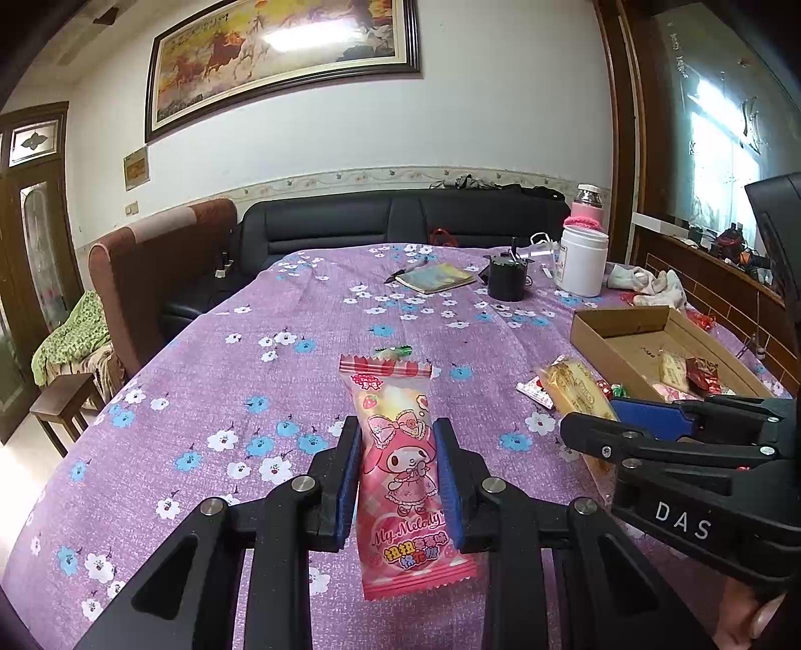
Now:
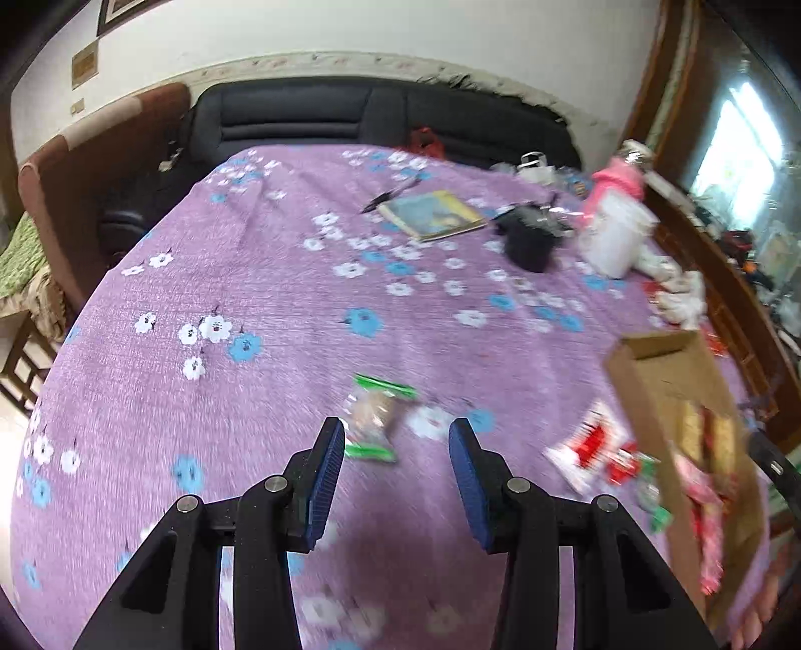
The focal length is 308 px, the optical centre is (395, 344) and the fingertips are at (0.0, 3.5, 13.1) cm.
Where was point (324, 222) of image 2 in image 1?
[358, 289]
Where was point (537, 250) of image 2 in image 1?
[513, 284]
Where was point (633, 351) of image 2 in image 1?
[588, 320]
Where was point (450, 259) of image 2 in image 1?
[447, 300]
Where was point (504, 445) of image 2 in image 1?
[482, 385]
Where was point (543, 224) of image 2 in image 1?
[510, 263]
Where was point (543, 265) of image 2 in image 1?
[521, 296]
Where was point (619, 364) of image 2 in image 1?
[576, 331]
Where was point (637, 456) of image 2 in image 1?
[606, 386]
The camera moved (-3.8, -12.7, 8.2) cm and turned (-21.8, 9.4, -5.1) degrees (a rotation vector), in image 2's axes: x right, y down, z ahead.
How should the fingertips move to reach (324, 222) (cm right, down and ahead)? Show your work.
Match in image 1: (358, 289)
Lens distortion: too large to triangulate
Depth ~ 30.4 cm
Right of the camera ~ -7.6 cm
Down from the camera ~ -13.1 cm
Offset = (right, down, depth) - fingertips = (-7.6, -13.1, 30.4) - (0.0, 3.5, 13.1) = (-7.6, -16.6, 17.3) cm
Would closing now pinch that exact spot? no
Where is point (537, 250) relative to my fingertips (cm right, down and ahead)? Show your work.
Match in image 1: (513, 284)
Lens distortion: noticeable, but triangulation still works here
With the camera's turn undone = (513, 284) rotated by (21.8, -9.4, 5.1) degrees = (482, 163)
Shift in y = 163 - 250 = -87 px
Pixels from centre = 163 - 344 = -181 px
Depth = (focal length * move down - pixels from centre * move ahead) / shift = (308 * (-12.7) - (-181) * 8.2) / (-87) = (-3911.6 - (-1484.2)) / (-87) = -2427.4 / (-87) = 27.9 cm
Right of the camera ~ 14.5 cm
Down from the camera ~ -9.6 cm
Offset = (right, down, depth) - fingertips = (14.5, -9.6, 27.9) - (0.0, 3.5, 13.1) = (14.5, -13.1, 14.8) cm
Would closing now pinch that exact spot? no
